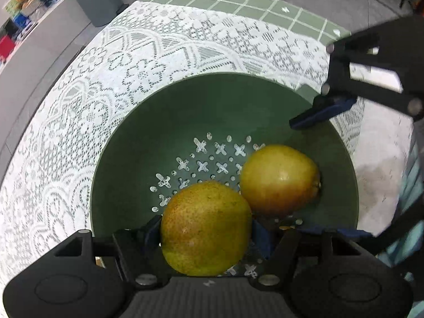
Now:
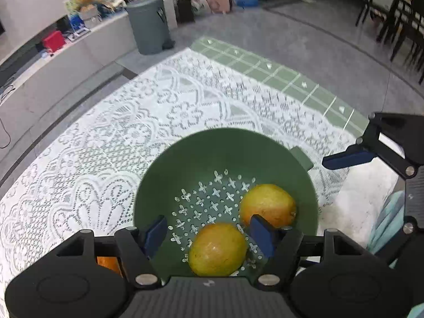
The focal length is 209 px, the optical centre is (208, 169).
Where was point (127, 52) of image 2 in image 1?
[82, 30]
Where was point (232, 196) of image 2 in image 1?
[224, 166]
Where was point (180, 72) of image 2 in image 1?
[131, 27]
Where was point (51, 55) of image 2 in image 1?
[4, 62]
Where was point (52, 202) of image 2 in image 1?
[28, 225]
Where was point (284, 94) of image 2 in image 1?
[264, 22]
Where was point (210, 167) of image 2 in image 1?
[188, 134]
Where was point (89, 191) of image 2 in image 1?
[58, 202]
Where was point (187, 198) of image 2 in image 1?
[166, 183]
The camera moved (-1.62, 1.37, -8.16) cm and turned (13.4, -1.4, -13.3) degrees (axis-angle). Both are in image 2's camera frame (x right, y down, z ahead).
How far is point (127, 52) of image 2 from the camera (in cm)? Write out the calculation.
Match in image 1: (82, 30)
Lens distortion: too large to triangulate
Estimated depth ≈ 129.7 cm
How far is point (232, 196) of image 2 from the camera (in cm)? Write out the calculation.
Match in image 1: (224, 166)
Lens distortion: small
Without the rotation = (224, 166) rotated by (-13.4, 1.4, 13.3) degrees = (224, 220)
Parallax in y = 220 - 196 = 24 px
Pixels from centre = 220 - 169 = 51 px
Depth = (focal length * move down - pixels from centre * move ahead) / parallax = (209 * 1.37 - 51 * (-8.16)) / 24 = (286.33 - (-416.16)) / 24 = 702.49 / 24 = 29.3 cm
